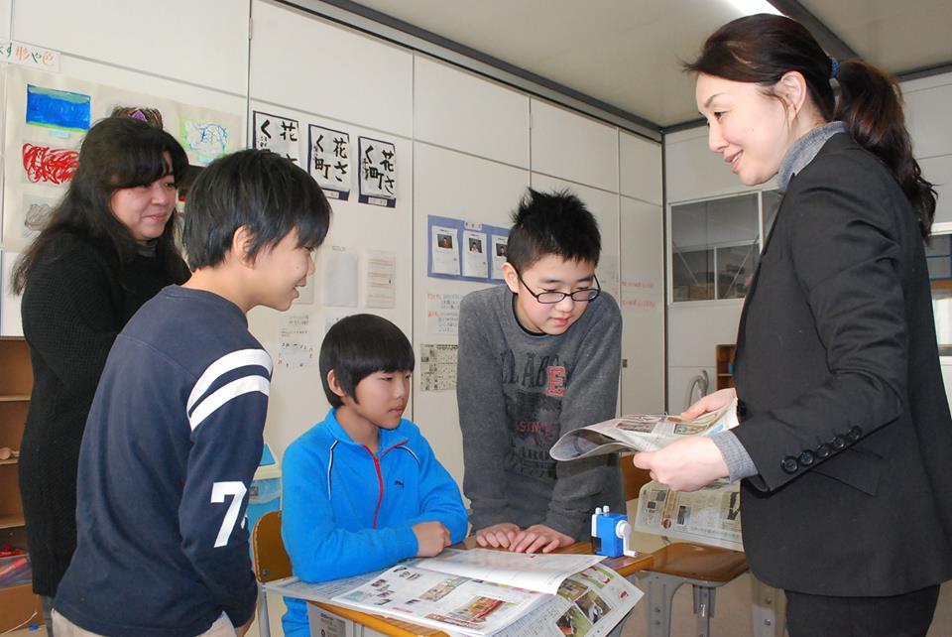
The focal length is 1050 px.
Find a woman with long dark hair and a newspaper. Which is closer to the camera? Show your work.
Woman with long dark hair: pixel (87, 312), depth ≈ 235.9 cm
Newspaper: pixel (483, 596), depth ≈ 195.9 cm
Depths: 195.9 < 235.9
Closer: newspaper
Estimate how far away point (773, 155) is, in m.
1.841
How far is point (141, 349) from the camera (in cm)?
175.2
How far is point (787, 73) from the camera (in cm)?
179.9
